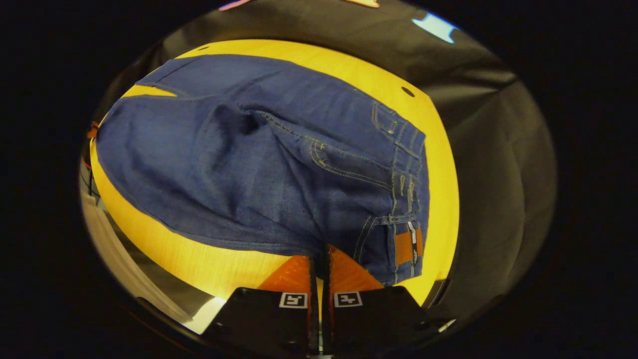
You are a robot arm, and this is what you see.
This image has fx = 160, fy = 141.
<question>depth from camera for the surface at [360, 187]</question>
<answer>6.3 inches.</answer>
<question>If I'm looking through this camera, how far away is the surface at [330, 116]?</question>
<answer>7.5 inches.</answer>
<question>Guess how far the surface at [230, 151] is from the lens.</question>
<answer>5.5 inches.</answer>
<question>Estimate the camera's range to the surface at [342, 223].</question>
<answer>5.7 inches.</answer>
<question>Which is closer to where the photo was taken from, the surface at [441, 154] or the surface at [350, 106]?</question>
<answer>The surface at [350, 106].</answer>
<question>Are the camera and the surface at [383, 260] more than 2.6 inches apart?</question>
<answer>Yes.</answer>
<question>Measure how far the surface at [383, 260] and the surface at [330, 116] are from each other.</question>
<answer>8.0 inches.</answer>
